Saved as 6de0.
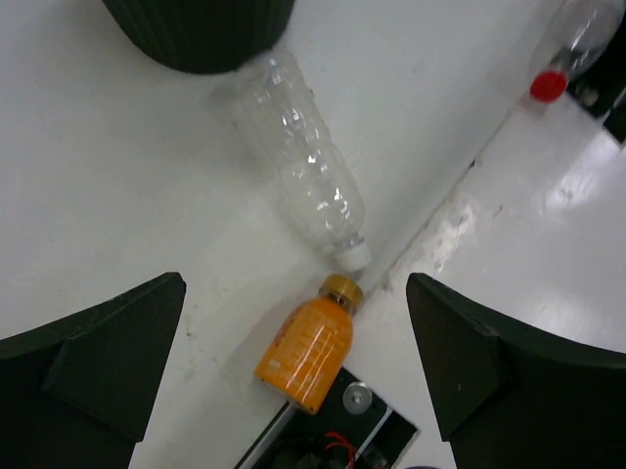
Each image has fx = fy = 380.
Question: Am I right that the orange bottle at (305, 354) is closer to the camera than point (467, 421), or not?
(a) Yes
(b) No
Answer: (b)

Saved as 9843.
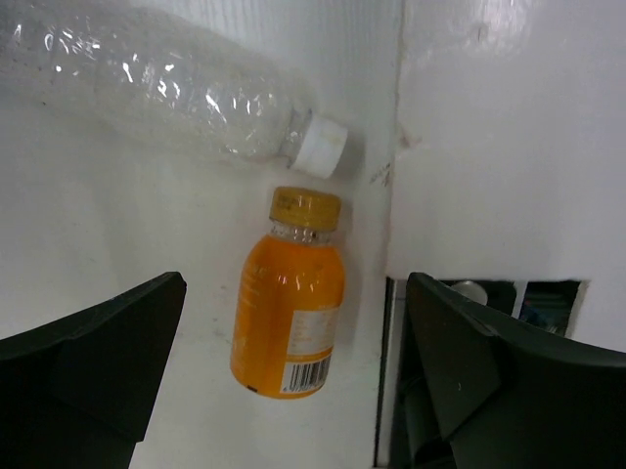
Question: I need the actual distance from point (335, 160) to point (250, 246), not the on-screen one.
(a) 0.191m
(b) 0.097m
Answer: (b)

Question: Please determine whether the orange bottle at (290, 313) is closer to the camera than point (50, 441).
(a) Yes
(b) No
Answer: (b)

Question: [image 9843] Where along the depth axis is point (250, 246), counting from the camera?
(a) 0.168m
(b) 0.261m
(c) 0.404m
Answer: (b)

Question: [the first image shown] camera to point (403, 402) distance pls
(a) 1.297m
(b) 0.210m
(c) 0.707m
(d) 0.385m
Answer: (d)

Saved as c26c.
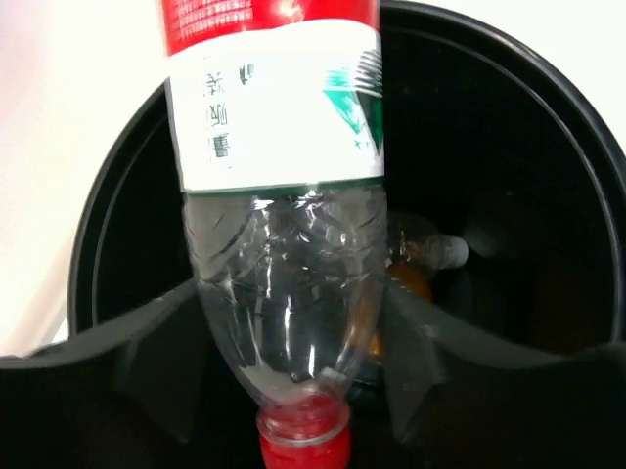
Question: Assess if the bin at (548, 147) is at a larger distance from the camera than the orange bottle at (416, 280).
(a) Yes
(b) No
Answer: (b)

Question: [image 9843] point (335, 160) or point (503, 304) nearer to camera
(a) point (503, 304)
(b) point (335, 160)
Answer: (b)

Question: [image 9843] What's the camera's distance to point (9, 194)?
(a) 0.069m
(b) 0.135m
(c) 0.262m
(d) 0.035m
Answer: (c)

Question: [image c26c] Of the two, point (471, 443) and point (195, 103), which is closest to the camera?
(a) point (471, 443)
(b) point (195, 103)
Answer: (a)

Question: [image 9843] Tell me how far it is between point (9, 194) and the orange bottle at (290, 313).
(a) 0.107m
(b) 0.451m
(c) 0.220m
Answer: (c)

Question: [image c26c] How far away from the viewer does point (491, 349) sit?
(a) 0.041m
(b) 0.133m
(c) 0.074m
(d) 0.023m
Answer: (c)

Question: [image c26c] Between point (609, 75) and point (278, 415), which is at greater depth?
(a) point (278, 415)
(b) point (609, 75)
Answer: (b)

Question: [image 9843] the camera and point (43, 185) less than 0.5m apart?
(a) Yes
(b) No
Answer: (a)

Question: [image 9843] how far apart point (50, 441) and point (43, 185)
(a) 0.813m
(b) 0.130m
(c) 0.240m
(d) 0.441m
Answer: (c)

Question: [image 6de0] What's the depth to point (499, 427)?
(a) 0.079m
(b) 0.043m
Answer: (a)

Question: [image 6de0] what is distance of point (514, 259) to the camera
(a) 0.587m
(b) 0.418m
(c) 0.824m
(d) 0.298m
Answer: (b)

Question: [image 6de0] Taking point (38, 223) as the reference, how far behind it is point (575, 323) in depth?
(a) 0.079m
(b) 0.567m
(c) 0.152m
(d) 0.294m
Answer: (a)

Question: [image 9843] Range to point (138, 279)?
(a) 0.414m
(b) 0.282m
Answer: (b)

